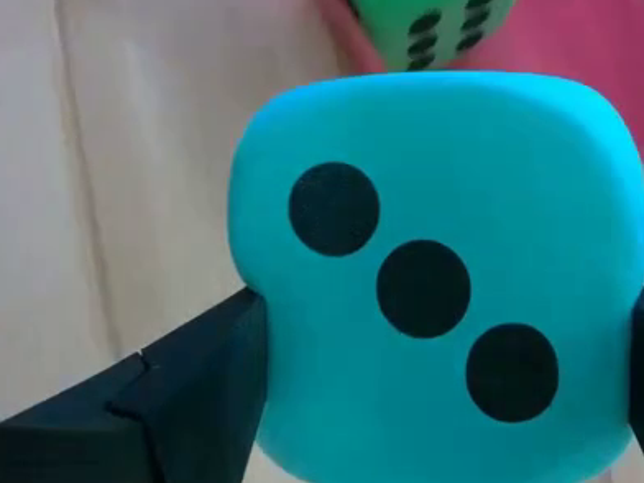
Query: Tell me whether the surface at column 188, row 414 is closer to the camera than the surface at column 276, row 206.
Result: yes
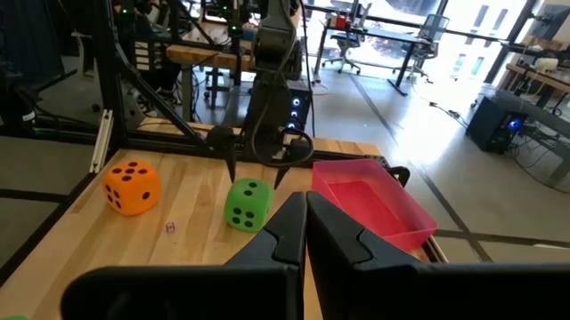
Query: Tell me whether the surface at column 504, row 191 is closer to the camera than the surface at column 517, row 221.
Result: no
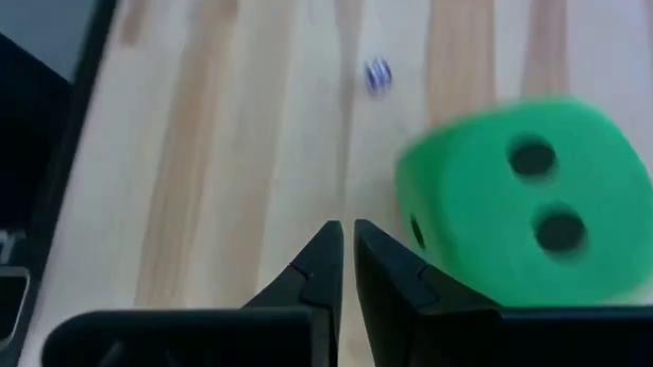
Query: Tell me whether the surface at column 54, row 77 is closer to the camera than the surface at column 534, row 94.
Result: no
